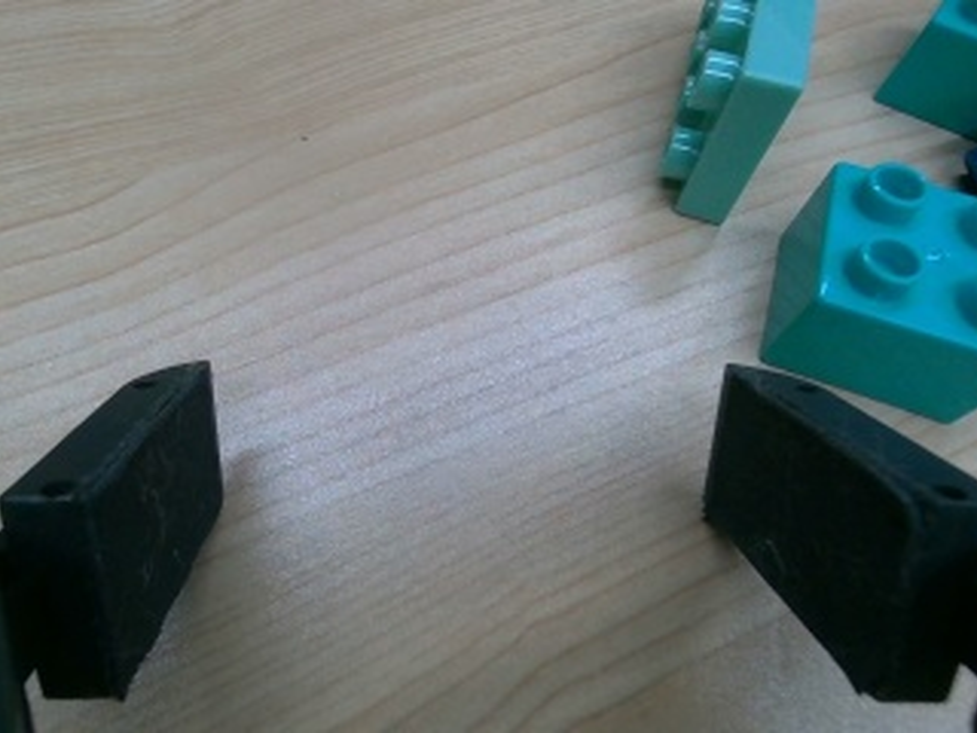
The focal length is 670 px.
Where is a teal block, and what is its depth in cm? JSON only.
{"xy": [911, 300], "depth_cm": 9.8}
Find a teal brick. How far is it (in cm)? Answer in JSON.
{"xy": [972, 65], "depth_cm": 13.3}
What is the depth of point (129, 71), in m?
0.151
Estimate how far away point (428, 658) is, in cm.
9.3
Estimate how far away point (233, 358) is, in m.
0.115
